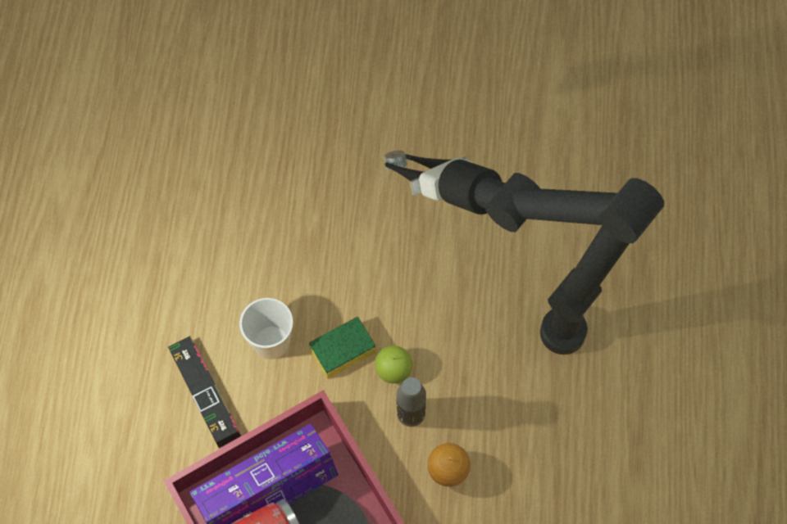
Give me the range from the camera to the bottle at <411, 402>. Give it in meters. 2.19 metres.
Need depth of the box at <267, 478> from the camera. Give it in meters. 2.16 metres.
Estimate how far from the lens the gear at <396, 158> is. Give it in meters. 2.24 metres.
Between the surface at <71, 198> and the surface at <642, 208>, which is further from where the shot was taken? The surface at <71, 198>.
